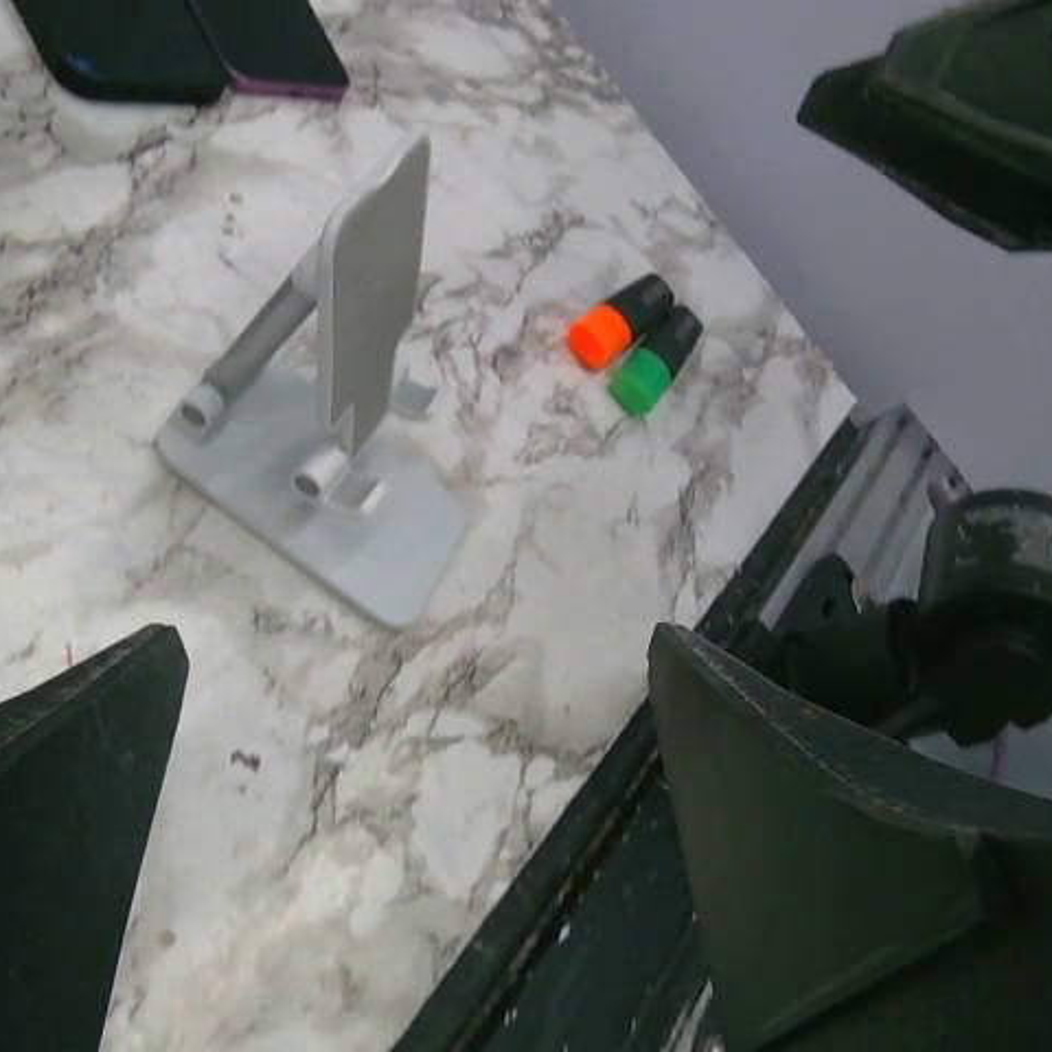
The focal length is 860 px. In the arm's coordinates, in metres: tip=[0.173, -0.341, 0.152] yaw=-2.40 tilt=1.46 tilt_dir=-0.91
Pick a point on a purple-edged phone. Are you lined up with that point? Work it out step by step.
Purple-edged phone: pixel (275, 44)
Spot straight below the gripper: (176, 815)
Error right in the picture ≈ -0.021 m, ignoring height (the point only appears right of the landing spot because of the viewpoint)
Error up in the picture ≈ 0.346 m
Picture right, in the arm's axes = (cos(yaw), sin(yaw)) = (cos(-2.40), sin(-2.40)) = (-0.737, -0.675)
Picture up, in the arm's axes = (-sin(yaw), cos(yaw)) = (0.675, -0.737)
Move = error right × picture right + error up × picture up = -0.021 × (-0.737, -0.675) + 0.346 × (0.675, -0.737) = (0.249, -0.241) m
New position = tip + move = (0.173, -0.341) + (0.249, -0.241) = (0.422, -0.582) m
Distance to move = √(0.249² + (-0.241)²) = 0.347 m
Lined up (within 0.02 m)? 0.347 ≥ 0.02, so no
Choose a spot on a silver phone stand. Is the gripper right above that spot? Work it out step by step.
Silver phone stand: pixel (283, 450)
Spot straight below the gripper: (176, 815)
Error right in the picture ≈ 0.014 m
Error up in the picture ≈ 0.129 m
Picture right, in the arm's axes = (cos(yaw), sin(yaw)) = (cos(-2.40), sin(-2.40)) = (-0.737, -0.675)
Picture up, in the arm's axes = (-sin(yaw), cos(yaw)) = (0.675, -0.737)
Move = error right × picture right + error up × picture up = 0.014 × (-0.737, -0.675) + 0.129 × (0.675, -0.737) = (0.077, -0.105) m
New position = tip + move = (0.173, -0.341) + (0.077, -0.105) = (0.250, -0.446) m
Distance to move = √(0.077² + (-0.105)²) = 0.130 m
Lined up (within 0.02 m)? 0.130 ≥ 0.02, so no
